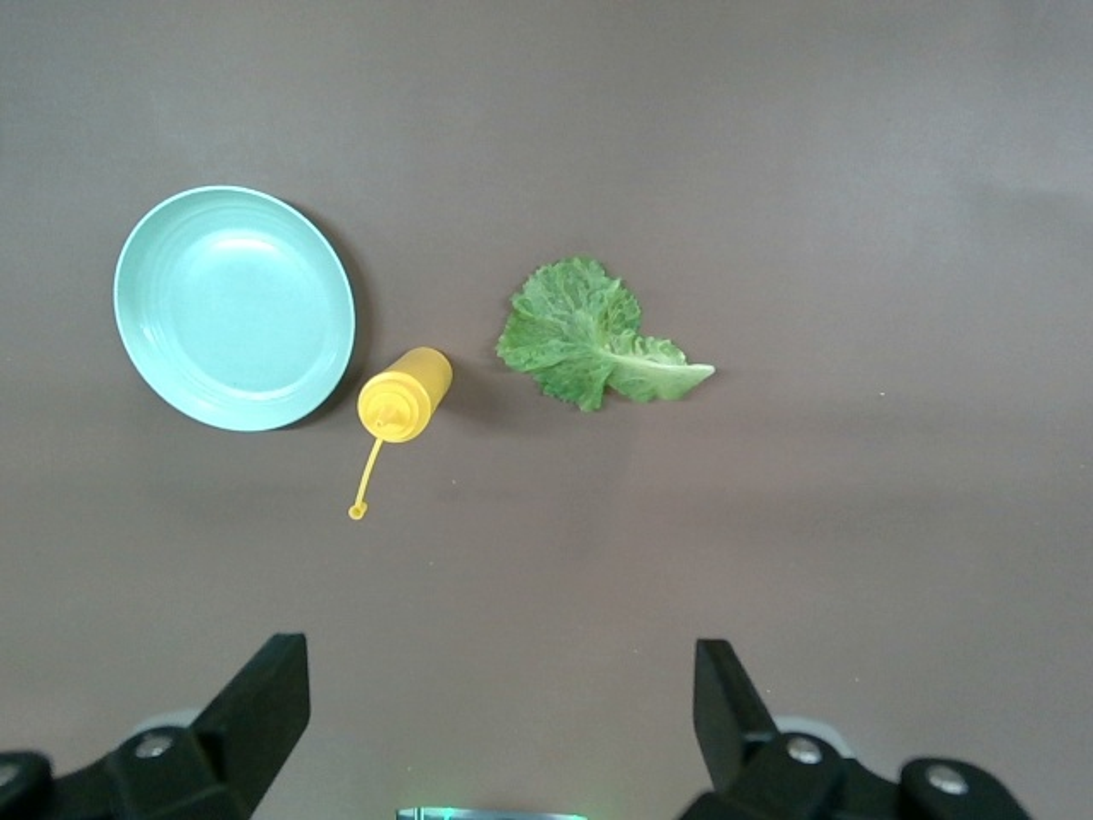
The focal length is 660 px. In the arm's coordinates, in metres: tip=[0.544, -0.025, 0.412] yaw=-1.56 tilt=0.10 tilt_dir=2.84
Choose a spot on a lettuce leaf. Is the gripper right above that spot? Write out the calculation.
Lettuce leaf: at (571, 333)
Going straight down, the gripper lands at: (547, 383)
Offset right in the image ≈ 0.019 m
Offset up in the image ≈ 0.043 m
Image right, in the arm's axes = (cos(yaw), sin(yaw)) = (cos(-1.56), sin(-1.56)) = (0.011, -1.000)
Image up, in the arm's axes = (-sin(yaw), cos(yaw)) = (1.000, 0.011)
Move = offset right · image right + offset up · image up = 0.019 · (0.011, -1.000) + 0.043 · (1.000, 0.011) = (0.043, -0.019) m
New position = tip + move = (0.544, -0.025) + (0.043, -0.019) = (0.587, -0.044) m
Length of the move = √(0.043² + (-0.019)²) = 0.047 m
Lined up (within 0.02 m)? 0.047 ≥ 0.02, so no
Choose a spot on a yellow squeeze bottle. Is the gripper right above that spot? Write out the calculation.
Yellow squeeze bottle: at (400, 397)
Going straight down, the gripper lands at: (547, 383)
Offset right in the image ≈ -0.091 m
Offset up in the image ≈ 0.015 m (measured in the arm's xy plane; from this camera angle, the point appears below the landing spot)
Image right, in the arm's axes = (cos(yaw), sin(yaw)) = (cos(-1.56), sin(-1.56)) = (0.011, -1.000)
Image up, in the arm's axes = (-sin(yaw), cos(yaw)) = (1.000, 0.011)
Move = offset right · image right + offset up · image up = -0.091 · (0.011, -1.000) + 0.015 · (1.000, 0.011) = (0.014, 0.091) m
New position = tip + move = (0.544, -0.025) + (0.014, 0.091) = (0.558, 0.066) m
Length of the move = √(0.014² + 0.091²) = 0.092 m
Lined up (within 0.02 m)? 0.092 ≥ 0.02, so no
